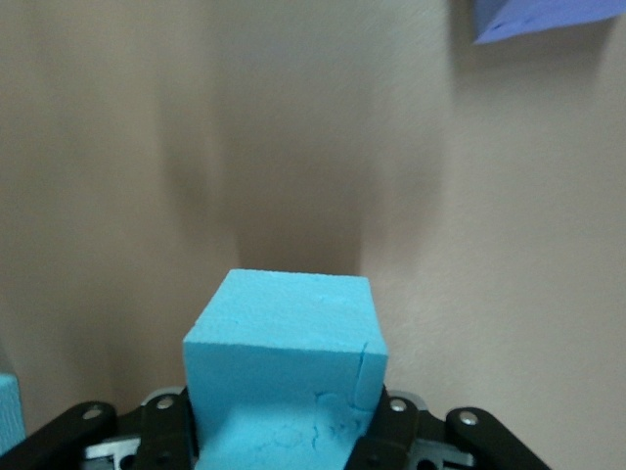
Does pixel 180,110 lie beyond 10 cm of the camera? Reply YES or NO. YES
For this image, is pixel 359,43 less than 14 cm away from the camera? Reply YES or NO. NO
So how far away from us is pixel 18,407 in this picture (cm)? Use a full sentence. Measured from the camera, pixel 18,407 is 25.8 cm away.
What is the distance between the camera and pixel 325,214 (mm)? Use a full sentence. The distance between the lens and pixel 325,214 is 202 mm.
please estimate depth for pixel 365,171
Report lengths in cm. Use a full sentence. In camera coordinates, pixel 365,171 has a depth of 19.4 cm.
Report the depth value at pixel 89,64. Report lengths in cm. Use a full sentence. The camera is separated from pixel 89,64 by 20.4 cm.
